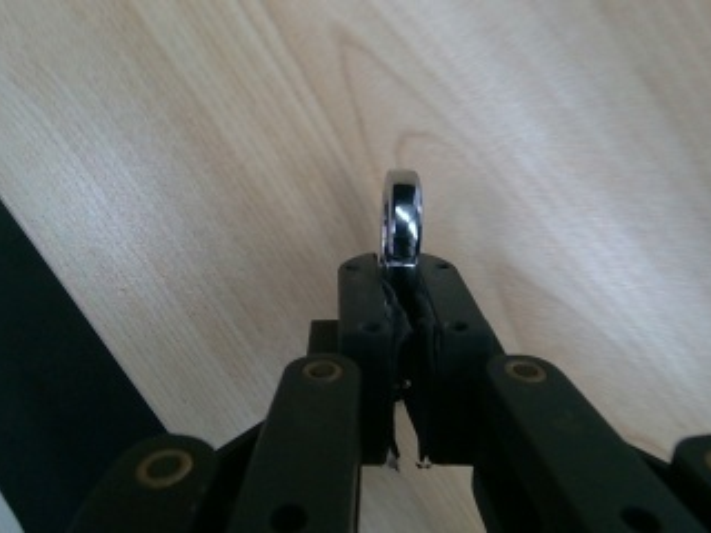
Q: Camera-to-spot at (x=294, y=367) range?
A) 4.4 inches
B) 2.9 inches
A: B
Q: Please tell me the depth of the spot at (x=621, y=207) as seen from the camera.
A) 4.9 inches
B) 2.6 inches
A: A
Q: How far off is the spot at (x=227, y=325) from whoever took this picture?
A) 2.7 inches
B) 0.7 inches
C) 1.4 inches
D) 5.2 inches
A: D
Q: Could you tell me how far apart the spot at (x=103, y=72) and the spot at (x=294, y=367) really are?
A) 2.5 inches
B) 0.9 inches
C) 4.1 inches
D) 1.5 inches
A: C
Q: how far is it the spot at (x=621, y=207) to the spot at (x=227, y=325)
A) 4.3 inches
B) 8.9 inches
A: A
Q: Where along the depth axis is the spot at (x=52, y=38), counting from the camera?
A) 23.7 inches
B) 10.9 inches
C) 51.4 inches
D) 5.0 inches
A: D
